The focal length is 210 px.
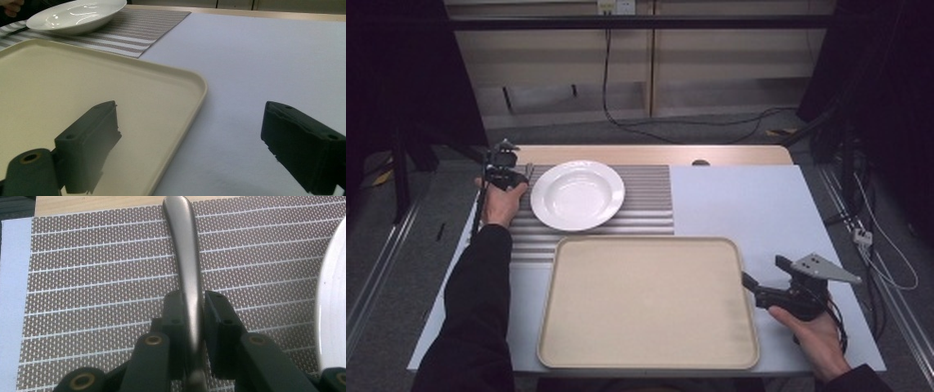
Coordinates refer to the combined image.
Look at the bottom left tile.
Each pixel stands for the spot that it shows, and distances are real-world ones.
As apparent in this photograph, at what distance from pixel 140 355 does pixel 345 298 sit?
85 mm

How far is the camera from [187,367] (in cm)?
8.8

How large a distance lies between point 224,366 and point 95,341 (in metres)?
0.068

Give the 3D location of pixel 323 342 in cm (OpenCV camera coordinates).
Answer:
(5.7, 1.8, 7.6)

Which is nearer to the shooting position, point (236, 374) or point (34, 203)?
point (236, 374)

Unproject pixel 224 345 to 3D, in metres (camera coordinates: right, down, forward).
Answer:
(0.019, 0.019, 0.074)

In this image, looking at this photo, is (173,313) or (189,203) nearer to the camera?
(173,313)

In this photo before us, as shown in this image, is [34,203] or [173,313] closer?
[173,313]

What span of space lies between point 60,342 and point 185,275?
2.93 inches

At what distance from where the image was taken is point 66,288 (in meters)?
0.116

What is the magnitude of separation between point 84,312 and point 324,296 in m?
0.114

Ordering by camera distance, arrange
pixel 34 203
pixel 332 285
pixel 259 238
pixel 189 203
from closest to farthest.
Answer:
pixel 332 285 → pixel 189 203 → pixel 259 238 → pixel 34 203

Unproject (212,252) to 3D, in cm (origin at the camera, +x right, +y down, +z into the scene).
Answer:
(2.4, -2.5, 12.4)

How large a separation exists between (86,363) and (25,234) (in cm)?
8.9

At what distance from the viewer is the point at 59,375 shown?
4.04 inches

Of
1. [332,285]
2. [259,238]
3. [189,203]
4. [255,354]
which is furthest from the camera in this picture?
[259,238]

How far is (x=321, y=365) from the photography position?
2.86 inches

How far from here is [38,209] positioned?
0.516 feet

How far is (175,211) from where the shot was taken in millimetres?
103

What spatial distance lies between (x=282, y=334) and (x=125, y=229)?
0.363ft

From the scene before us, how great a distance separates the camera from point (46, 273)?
119 millimetres

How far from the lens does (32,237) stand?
12.5 centimetres

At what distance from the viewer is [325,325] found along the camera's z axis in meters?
0.078
